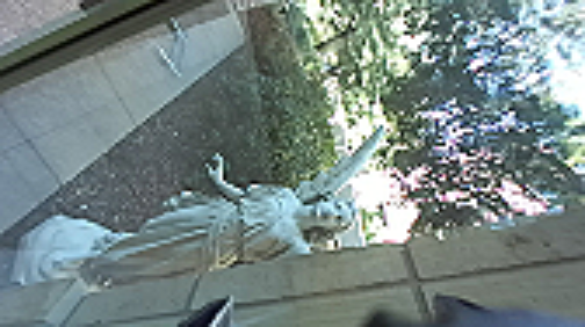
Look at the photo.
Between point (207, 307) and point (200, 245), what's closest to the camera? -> Looks like point (207, 307).
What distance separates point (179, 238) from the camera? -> About 93.8 centimeters from the camera.
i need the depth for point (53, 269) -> It's roughly 97.8 centimeters from the lens.
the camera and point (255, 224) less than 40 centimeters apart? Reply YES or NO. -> NO.
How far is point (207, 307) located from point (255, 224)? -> Looks like 77.7 centimeters.
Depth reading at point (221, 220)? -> I'd say 91.9 centimeters.
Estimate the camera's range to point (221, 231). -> Close to 92.0 centimeters.
